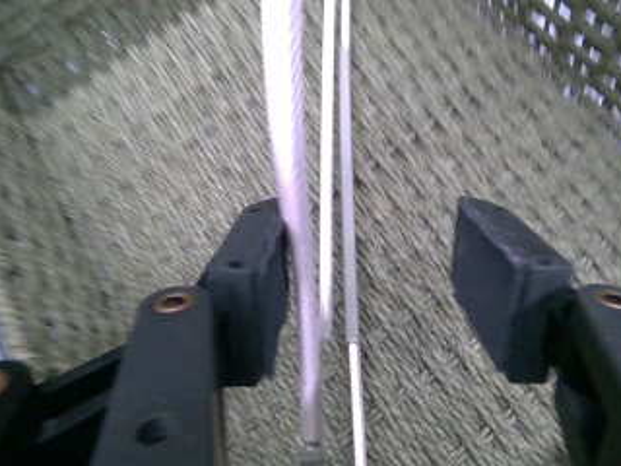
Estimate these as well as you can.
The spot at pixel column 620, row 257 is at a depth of 0.176 m.
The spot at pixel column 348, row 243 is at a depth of 0.200 m.
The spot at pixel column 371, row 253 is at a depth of 0.197 m.
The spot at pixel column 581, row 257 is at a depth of 0.179 m.
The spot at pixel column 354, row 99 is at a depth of 0.223 m.
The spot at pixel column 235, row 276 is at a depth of 0.078 m.
